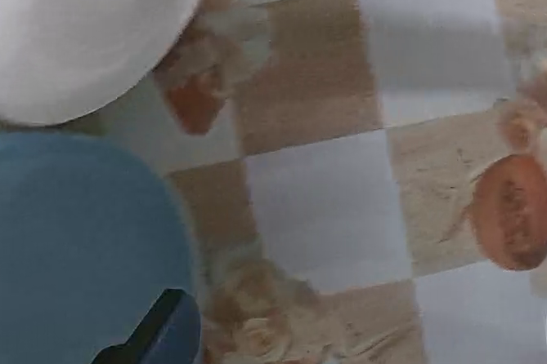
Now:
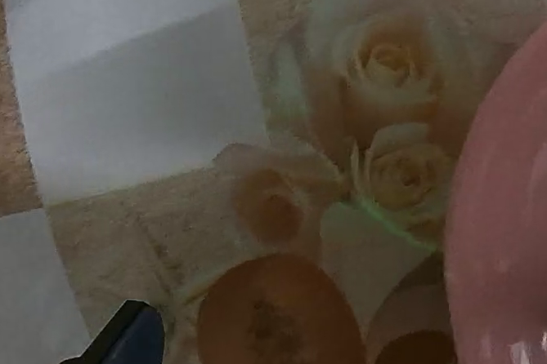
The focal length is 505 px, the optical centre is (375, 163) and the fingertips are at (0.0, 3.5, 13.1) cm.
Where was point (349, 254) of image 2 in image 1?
out of view
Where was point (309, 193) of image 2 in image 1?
[534, 123]
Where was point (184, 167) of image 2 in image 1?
[477, 108]
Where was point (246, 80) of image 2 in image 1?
[505, 67]
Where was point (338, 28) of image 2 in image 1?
[545, 50]
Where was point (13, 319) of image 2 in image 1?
[328, 210]
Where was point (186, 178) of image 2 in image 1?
[478, 114]
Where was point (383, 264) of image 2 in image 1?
out of view
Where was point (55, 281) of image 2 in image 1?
[379, 178]
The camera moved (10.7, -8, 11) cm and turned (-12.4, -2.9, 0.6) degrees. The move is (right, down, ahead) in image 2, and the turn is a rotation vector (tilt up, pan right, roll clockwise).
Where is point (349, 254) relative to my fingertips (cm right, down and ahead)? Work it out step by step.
Match in image 1: out of view, so can't triangulate
Depth ≈ 12.3 cm
Right of the camera = (x - centre x) * depth / focal length = (349 - 375) * 12.3 / 505 = -0.6 cm
Down from the camera = (y - centre y) * depth / focal length = (254 - 163) * 12.3 / 505 = 2.2 cm
Offset = (right, down, depth) - fingertips = (-0.6, 2.2, 12.3) - (0.0, 3.5, 13.1) = (-0.6, -1.3, -0.8) cm
Between the fingers? maybe
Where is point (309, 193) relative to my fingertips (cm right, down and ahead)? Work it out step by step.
Match in image 1: (534, 123)
Lens distortion: small
With the camera's turn undone = (534, 123) rotated by (12.4, 2.9, -0.6) degrees = (569, 6)
Parallax in x = 569 - 309 = 260 px
Pixels from centre = 569 - 375 = 194 px
Depth = (focal length * move right - pixels from centre * move ahead) / parallax = (505 * 10.7 - 194 * 11) / 260 = (5403.5 - 2134) / 260 = 3269.5 / 260 = 12.6 cm
Right of the camera = (x - centre x) * depth / focal length = (309 - 375) * 12.6 / 505 = -1.6 cm
Down from the camera = (y - centre y) * depth / focal length = (193 - 163) * 12.6 / 505 = 0.7 cm
Offset = (right, down, depth) - fingertips = (-1.6, 0.7, 12.6) - (0.0, 3.5, 13.1) = (-1.6, -2.8, -0.5) cm
Between the fingers? no
